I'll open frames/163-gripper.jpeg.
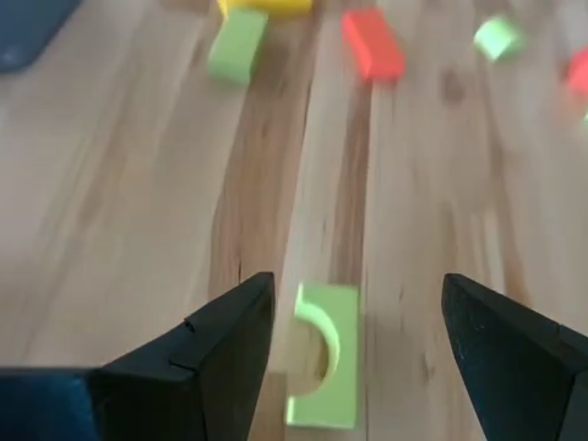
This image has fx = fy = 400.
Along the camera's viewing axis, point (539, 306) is two hundred nineteen millimetres out.
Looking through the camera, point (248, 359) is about seventy-nine millimetres away.
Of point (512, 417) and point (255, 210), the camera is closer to point (512, 417).
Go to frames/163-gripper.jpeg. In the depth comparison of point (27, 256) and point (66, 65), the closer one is point (27, 256).
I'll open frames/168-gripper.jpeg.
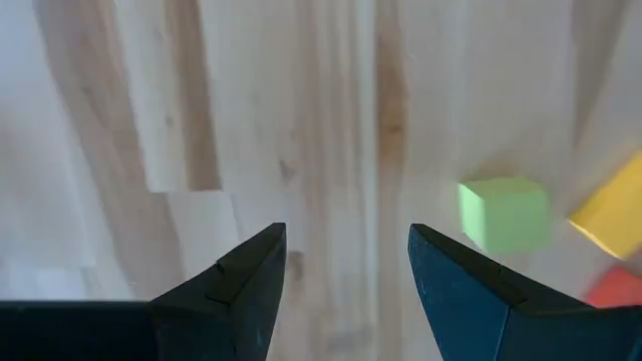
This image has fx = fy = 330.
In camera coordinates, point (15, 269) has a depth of two hundred five millimetres.
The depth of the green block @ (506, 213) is one hundred fifty-seven millimetres.
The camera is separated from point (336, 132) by one hundred seventy-four millimetres.
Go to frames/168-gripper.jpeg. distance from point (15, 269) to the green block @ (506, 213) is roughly two hundred ninety-two millimetres
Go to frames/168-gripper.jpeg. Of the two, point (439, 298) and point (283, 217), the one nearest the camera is point (439, 298).
